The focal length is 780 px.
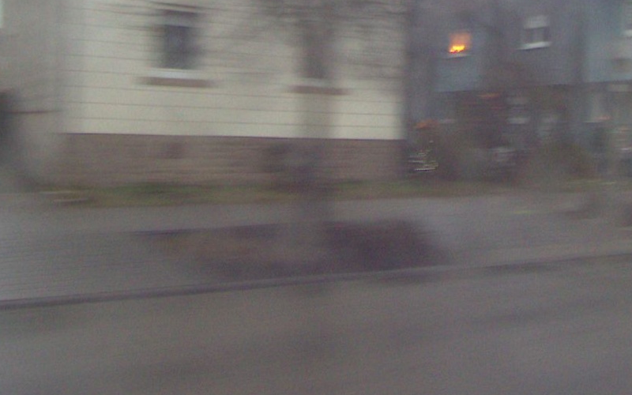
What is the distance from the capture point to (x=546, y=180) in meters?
18.9

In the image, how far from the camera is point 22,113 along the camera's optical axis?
1777 centimetres

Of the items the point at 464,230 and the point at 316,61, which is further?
the point at 464,230

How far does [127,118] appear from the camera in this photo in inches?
599

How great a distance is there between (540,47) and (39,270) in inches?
895

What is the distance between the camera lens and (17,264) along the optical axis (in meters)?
8.27

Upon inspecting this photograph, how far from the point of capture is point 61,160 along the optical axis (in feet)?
48.1

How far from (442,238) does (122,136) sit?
7.45m

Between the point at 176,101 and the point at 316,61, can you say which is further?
the point at 176,101

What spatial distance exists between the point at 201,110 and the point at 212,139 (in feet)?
1.99

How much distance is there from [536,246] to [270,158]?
6642mm

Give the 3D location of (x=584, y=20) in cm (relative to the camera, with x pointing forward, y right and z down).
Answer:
(2529, 898, -568)

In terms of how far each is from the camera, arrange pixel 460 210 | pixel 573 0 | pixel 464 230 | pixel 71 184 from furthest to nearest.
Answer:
pixel 573 0
pixel 71 184
pixel 460 210
pixel 464 230

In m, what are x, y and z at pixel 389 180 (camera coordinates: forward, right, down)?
(17.37, 1.65, -0.37)

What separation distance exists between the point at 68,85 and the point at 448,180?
318 inches

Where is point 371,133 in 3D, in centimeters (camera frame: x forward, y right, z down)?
(1822, 133, -147)

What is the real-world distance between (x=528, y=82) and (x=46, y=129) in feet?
39.5

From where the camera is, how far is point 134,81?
15.2m

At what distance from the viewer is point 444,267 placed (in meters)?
9.10

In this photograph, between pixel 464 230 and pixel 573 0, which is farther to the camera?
pixel 573 0

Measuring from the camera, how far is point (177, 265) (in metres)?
8.47

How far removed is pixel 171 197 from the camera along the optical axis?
1345cm

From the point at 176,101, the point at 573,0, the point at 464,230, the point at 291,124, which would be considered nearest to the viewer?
the point at 464,230
